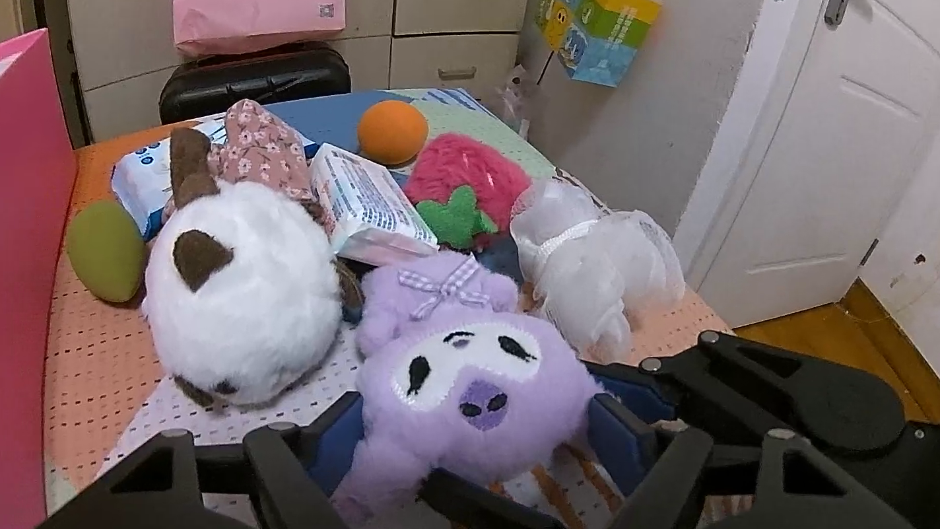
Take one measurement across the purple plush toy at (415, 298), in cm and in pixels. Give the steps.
Physical span ≈ 5.4 cm
Endpoints: (362, 315), (495, 273)
Span in the image = √((495 − 362)² + (315 − 273)²) = 139 px
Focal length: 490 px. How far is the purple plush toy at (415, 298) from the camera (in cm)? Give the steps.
Distance from the camera = focal length × physical span ÷ span in the image = 490 × 5.4 ÷ 139 = 19.0 cm
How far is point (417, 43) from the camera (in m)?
1.027
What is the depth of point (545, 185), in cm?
19.7
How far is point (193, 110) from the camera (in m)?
0.693
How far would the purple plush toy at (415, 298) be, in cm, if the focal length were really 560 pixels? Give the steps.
Distance from the camera = focal length × physical span ÷ span in the image = 560 × 5.4 ÷ 139 = 21.8 cm
